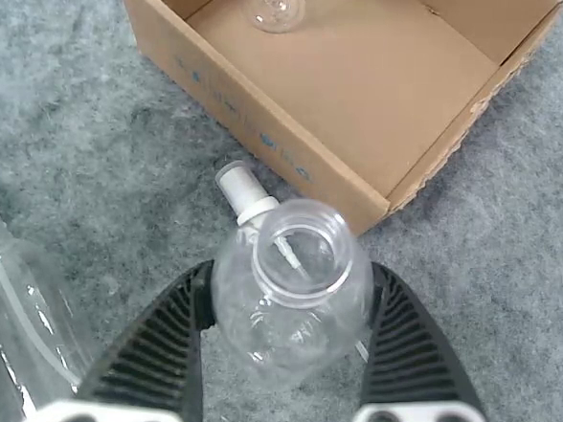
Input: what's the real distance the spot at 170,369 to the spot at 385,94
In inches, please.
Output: ~7.9 inches
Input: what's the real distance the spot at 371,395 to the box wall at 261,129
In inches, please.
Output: ~5.1 inches
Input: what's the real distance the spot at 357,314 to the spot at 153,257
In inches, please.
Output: ~4.8 inches
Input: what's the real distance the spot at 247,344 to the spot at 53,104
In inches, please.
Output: ~7.0 inches
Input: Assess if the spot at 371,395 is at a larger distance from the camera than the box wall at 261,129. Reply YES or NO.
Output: NO
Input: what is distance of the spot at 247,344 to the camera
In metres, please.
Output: ~0.116 metres
